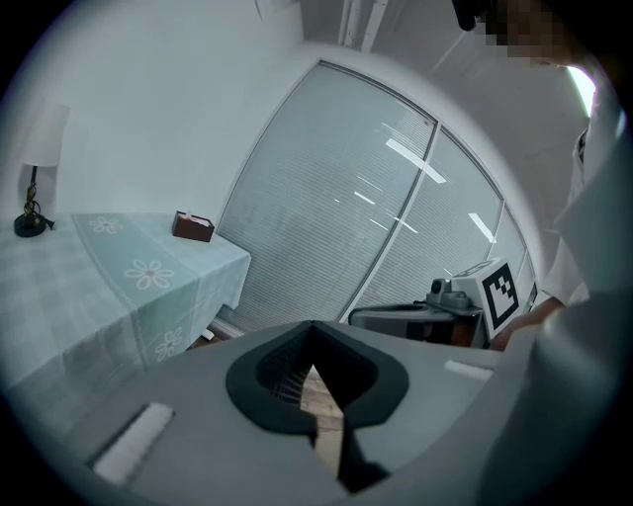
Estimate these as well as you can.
Operator: From the camera's viewpoint, is the point at (305,191) closer in than the point at (213,305)? Write 1 for yes and 0 for no.
Robot: 0
Operator: For this image, determine the depth of the point at (247,264).
Robot: 925 mm
Operator: I'd like to know the distance between the point at (213,305) and the point at (305,191).
Robot: 857 mm
Operator: Estimate the camera's range to the point at (405,234).
Robot: 936 mm
Operator: How far is it from the point at (254,249) over to the point at (299,196)?
Robot: 455 mm
Operator: What is the distance between the camera and the point at (254,249)?
Robot: 954 mm
Operator: Please tell me the depth of the point at (299,196) as seen from the camera.
Robot: 903 mm
Operator: Please tell me the depth of the point at (283,118) as seen from the camera.
Robot: 803 mm
